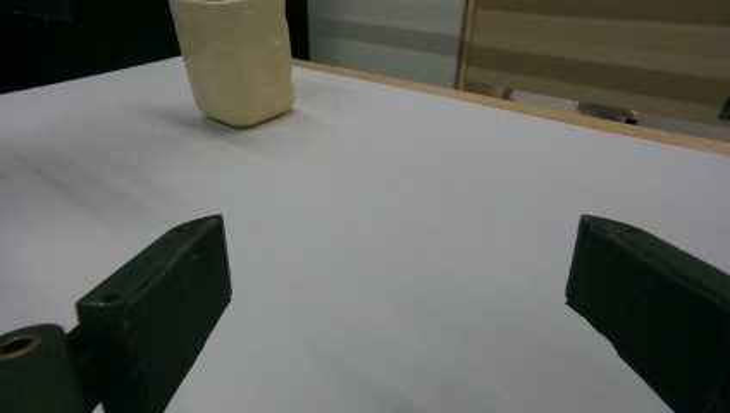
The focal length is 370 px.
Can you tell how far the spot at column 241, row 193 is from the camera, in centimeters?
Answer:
26.6
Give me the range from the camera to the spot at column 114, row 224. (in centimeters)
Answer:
23.7
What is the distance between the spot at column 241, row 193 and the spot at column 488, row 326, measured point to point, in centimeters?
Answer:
18.4
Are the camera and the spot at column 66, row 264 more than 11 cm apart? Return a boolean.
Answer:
True
